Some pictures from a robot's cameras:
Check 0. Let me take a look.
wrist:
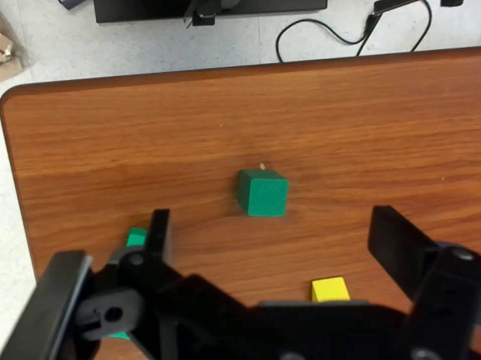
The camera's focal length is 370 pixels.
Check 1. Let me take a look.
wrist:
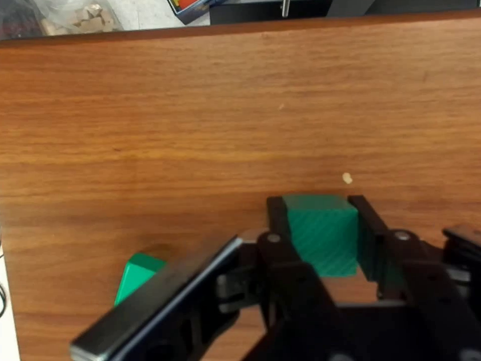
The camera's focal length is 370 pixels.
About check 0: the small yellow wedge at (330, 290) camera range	34.0 cm
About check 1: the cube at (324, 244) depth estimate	15.7 cm
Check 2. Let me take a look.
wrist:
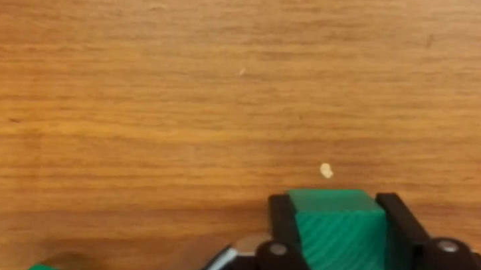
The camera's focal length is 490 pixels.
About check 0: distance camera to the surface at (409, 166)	33.4 cm
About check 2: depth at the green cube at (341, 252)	15.5 cm
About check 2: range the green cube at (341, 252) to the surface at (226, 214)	5.2 cm
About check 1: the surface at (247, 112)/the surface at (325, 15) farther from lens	The surface at (325, 15)
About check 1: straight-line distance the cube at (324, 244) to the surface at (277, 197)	3.3 cm
